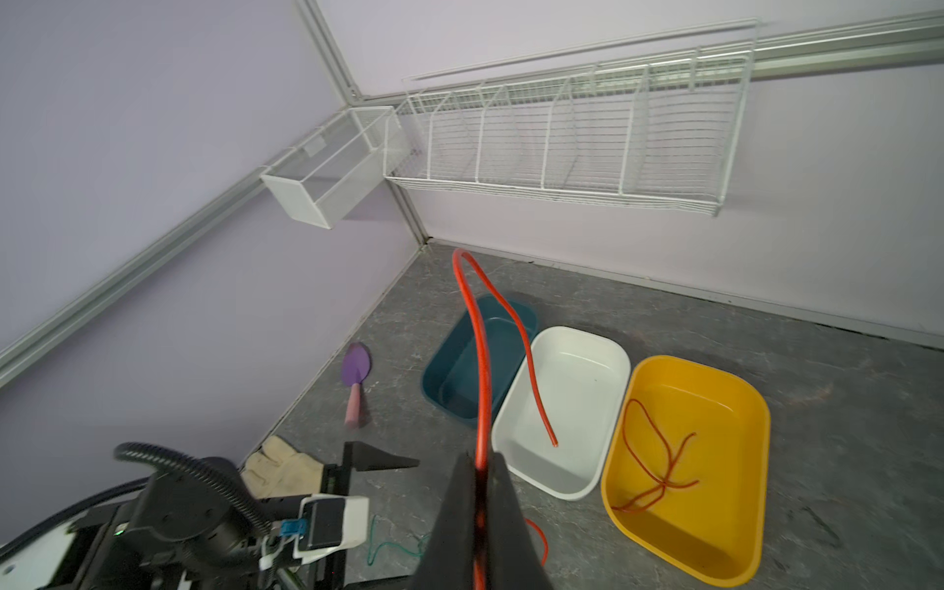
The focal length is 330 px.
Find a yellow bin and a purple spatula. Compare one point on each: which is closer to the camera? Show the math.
Yellow bin: pixel (703, 527), depth ≈ 42.1 cm
Purple spatula: pixel (355, 367), depth ≈ 76.5 cm
Compare the depths: 42.1 < 76.5
Closer: yellow bin
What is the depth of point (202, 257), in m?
0.614
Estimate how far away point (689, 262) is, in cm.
63.2
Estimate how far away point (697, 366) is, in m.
0.488
